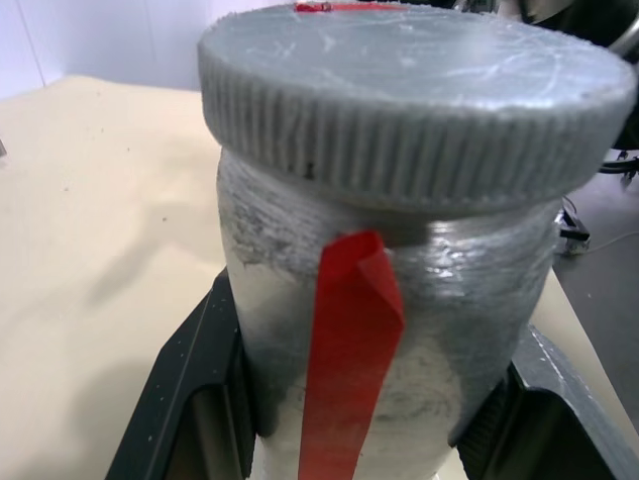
distance camera to pixel [247, 355] ... 6.4 cm.
viewer distance to pixel [225, 329] ... 6.5 cm.
distance from pixel [213, 316] to pixel [250, 351] ... 1.0 cm.
distance from pixel [225, 329] to pixel [424, 455] ... 3.9 cm.
range to pixel [424, 455] ... 6.5 cm.
